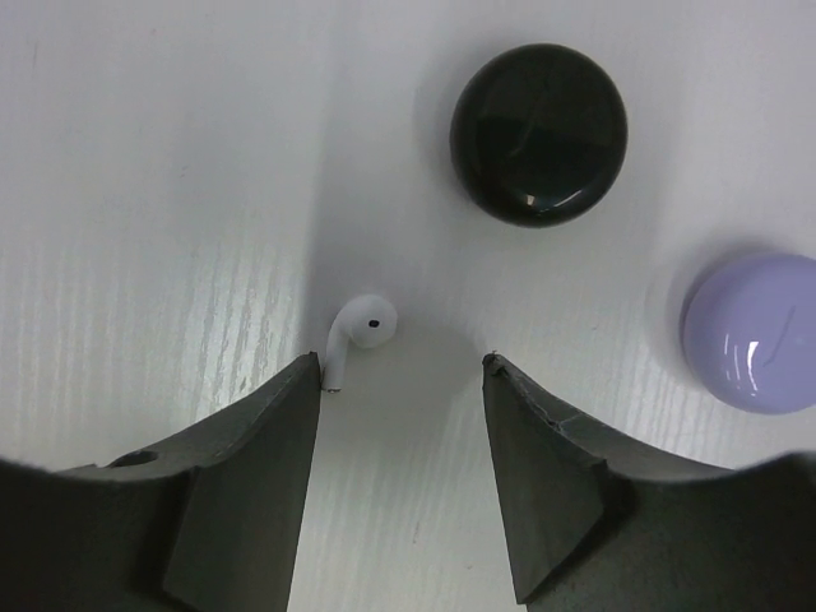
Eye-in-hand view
Query: width of the black disc @ x=539, y=117?
A) 4.8 centimeters B) 10.5 centimeters
Result: A
